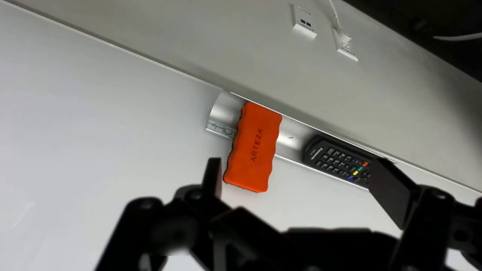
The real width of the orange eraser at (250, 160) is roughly 56 mm.
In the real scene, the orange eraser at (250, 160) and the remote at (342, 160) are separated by 155 mm, point to point.
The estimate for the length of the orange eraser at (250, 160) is 111 mm.
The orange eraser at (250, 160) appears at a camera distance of 341 mm.
